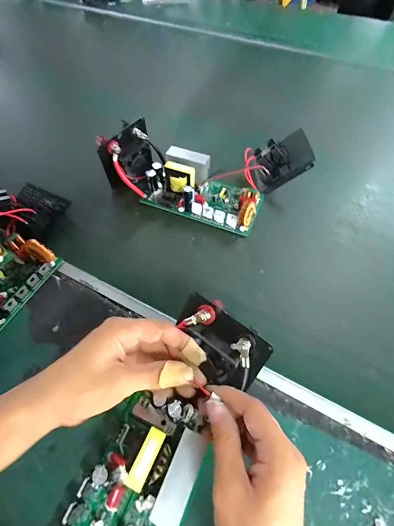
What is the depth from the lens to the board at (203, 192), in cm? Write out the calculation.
Opposite edges: (97, 149), (314, 165)
True span across the view ≈ 35.1 cm
Apparent span = sqrt((314 - 97)^2 + (165 - 149)^2) = 218 px
Focal length ≈ 290 px
Depth = focal length * true span / apparent span = 290 * 35.1 / 218 = 46.7 cm
